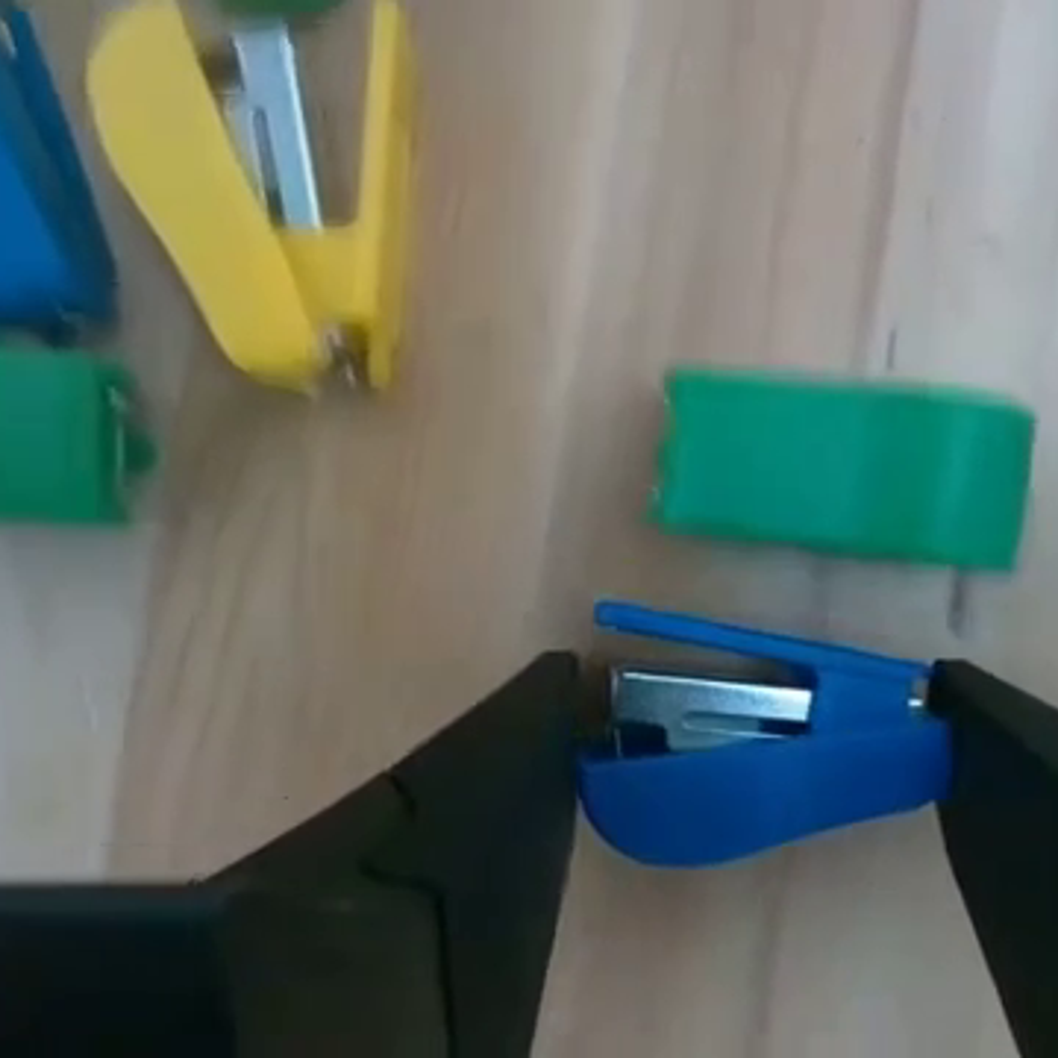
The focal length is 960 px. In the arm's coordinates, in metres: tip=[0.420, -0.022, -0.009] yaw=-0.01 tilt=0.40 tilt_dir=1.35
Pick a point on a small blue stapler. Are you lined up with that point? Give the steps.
Small blue stapler: pixel (768, 777)
Spot straight below the gripper: (760, 695)
Error right in the picture ~ -0.001 m
Error up in the picture ~ -0.006 m
Picture right, in the arm's axes = (cos(yaw), sin(yaw)) = (cos(-0.01), sin(-0.01)) = (1.000, -0.010)
Picture up, in the arm's axes = (-sin(yaw), cos(yaw)) = (0.010, 1.000)
Move = error right * picture right + error up * picture up = -0.001 * (1.000, -0.010) + (-0.006) * (0.010, 1.000) = (-0.001, -0.006) m
New position = tip + move = (0.420, -0.022) + (-0.001, -0.006) = (0.419, -0.028) m
Distance to move = sqrt((-0.001)**2 + (-0.006)**2) = 0.006 m
Lined up (within 0.02 m)? 0.006 < 0.02, so yes
